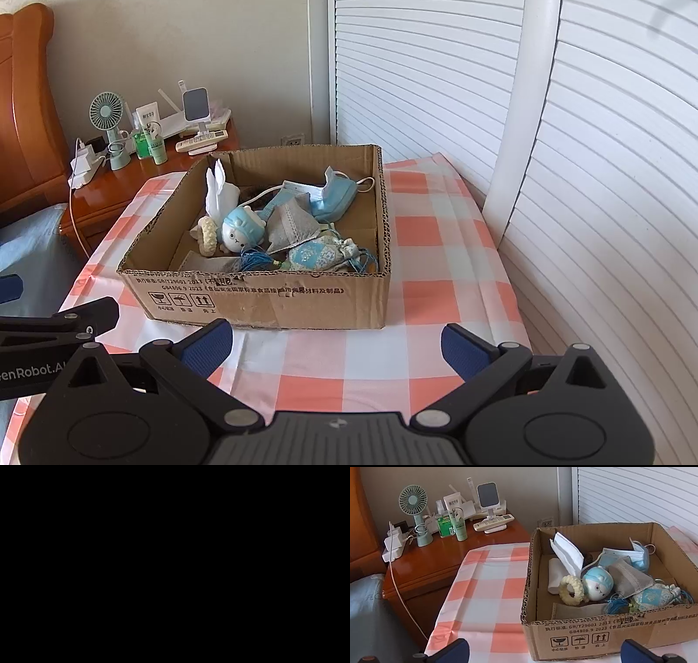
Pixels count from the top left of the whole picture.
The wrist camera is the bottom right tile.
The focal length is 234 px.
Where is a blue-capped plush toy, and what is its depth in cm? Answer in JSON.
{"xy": [599, 585], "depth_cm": 32.7}
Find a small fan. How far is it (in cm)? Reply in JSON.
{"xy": [414, 507], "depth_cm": 65.9}
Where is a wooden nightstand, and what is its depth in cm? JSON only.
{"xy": [432, 566], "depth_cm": 61.8}
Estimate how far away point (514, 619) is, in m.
0.37
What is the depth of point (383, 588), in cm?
55.8
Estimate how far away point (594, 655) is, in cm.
29.2
